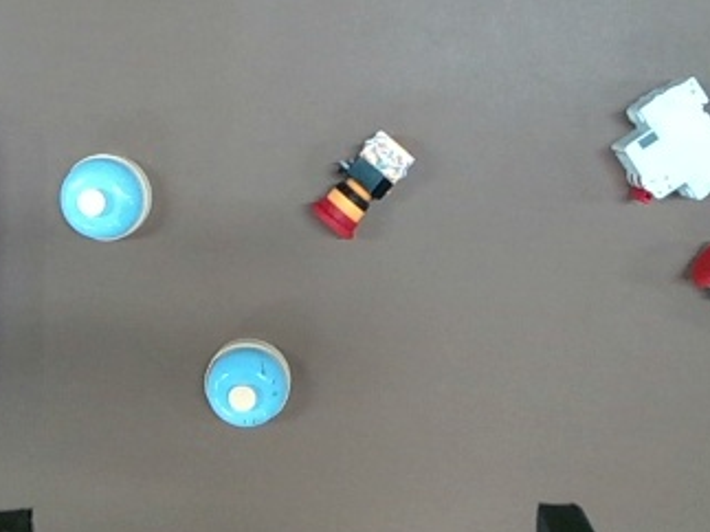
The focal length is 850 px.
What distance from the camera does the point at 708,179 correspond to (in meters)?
0.588

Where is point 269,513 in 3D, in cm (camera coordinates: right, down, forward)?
(-6.7, 19.2, 67.4)

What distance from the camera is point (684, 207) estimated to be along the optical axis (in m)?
0.624

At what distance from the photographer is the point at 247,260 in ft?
2.092

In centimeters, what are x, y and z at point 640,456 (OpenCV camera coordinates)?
(21.7, 14.4, 65.9)

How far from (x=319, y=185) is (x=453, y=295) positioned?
12.9cm

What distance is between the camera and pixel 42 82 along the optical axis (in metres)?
0.616

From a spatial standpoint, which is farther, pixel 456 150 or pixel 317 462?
pixel 317 462

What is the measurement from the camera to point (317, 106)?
0.615 metres

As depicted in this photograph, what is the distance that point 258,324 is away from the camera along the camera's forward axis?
0.646 meters

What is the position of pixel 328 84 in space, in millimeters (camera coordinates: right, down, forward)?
(-19, -132, 613)

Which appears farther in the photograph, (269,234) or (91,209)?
(269,234)

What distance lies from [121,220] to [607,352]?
370 mm

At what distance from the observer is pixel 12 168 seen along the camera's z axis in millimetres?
628

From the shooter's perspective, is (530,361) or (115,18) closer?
(115,18)

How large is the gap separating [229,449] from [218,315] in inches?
4.18

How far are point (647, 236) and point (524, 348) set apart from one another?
0.123m

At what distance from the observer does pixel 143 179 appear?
23.98 inches

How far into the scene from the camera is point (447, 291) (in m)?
0.639

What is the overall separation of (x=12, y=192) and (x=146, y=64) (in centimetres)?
14.1

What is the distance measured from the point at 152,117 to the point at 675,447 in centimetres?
46.5
